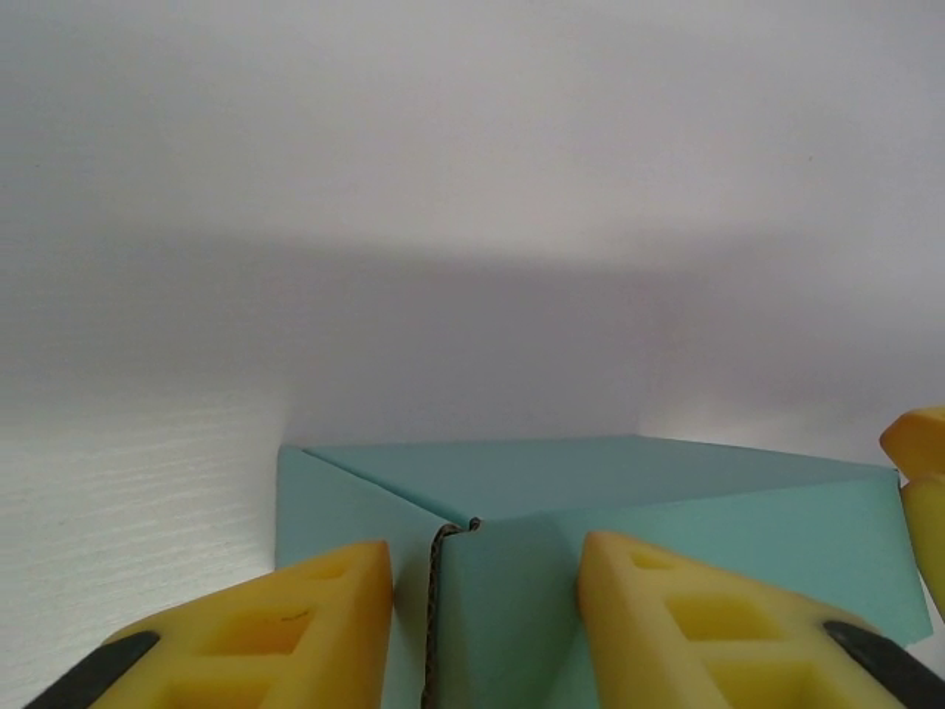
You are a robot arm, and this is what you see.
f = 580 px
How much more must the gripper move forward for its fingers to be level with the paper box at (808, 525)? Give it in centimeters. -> The paper box at (808, 525): 4.0 cm.
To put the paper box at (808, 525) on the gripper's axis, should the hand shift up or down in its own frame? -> Go down.
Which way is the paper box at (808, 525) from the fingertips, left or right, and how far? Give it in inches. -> Probably 3.2 in right.
